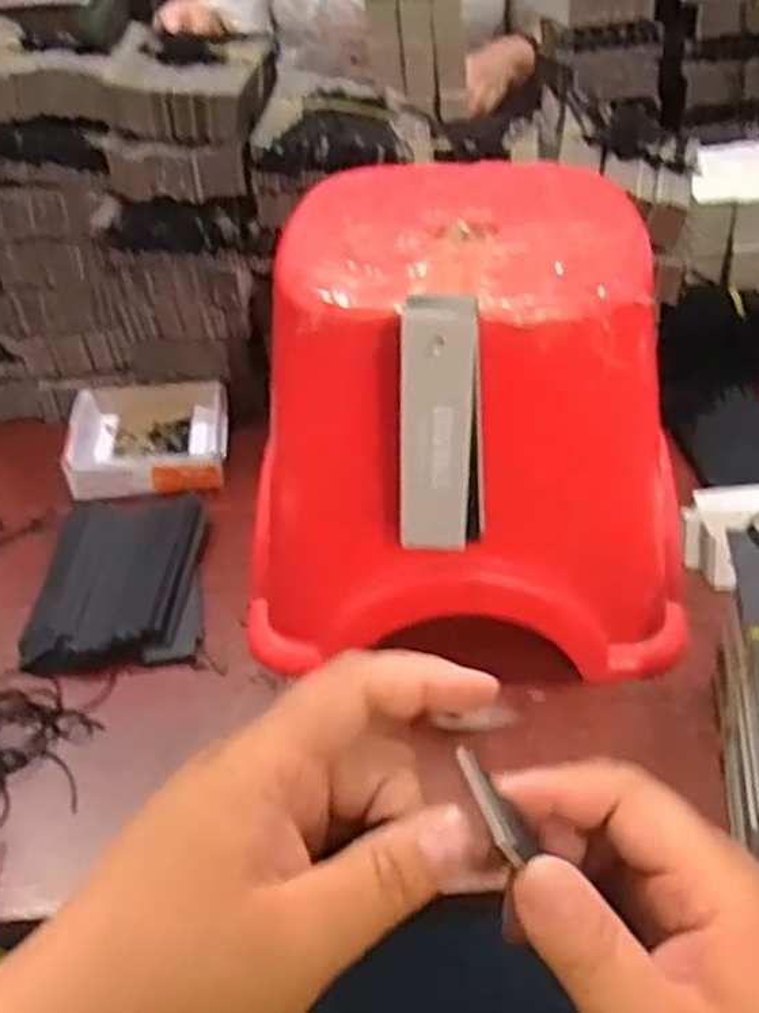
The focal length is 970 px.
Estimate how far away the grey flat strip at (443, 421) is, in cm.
45.8
